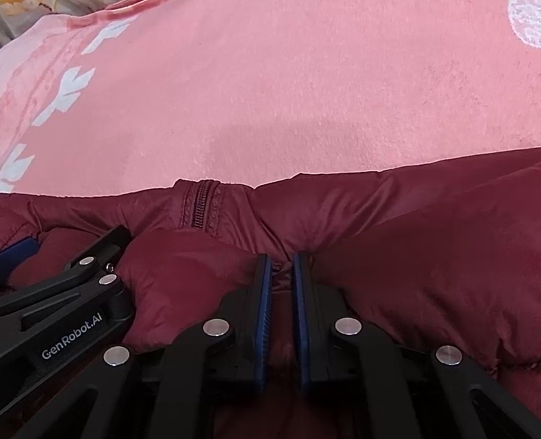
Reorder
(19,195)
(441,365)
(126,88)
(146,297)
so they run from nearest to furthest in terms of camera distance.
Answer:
1. (441,365)
2. (146,297)
3. (19,195)
4. (126,88)

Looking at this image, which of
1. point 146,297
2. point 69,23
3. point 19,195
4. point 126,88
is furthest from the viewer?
point 69,23

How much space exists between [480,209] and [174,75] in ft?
0.91

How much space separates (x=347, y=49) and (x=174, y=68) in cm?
16.9

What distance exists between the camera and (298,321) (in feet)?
0.28

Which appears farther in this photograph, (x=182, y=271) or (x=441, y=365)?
(x=182, y=271)

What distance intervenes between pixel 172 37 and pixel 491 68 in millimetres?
324

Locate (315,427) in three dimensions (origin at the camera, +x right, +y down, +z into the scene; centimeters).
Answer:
(1.2, 5.9, 7.7)

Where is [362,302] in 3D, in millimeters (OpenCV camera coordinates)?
(27, 25, 92)

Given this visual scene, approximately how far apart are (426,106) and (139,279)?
6.65 inches

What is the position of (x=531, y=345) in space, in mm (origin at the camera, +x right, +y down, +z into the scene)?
(72, 39, 64)

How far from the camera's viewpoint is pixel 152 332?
0.331ft

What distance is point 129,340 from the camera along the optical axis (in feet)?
0.34

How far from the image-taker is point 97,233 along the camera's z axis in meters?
0.17

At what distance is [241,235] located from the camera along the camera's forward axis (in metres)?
0.14

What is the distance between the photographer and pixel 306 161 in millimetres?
169

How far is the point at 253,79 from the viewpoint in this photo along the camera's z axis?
0.736ft

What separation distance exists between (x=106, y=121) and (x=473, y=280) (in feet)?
1.02

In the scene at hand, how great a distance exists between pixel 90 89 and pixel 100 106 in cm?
6.8

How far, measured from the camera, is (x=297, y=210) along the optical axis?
0.13 m

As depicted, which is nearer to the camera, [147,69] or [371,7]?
[371,7]

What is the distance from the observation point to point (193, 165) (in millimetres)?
196

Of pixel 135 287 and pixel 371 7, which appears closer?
pixel 135 287
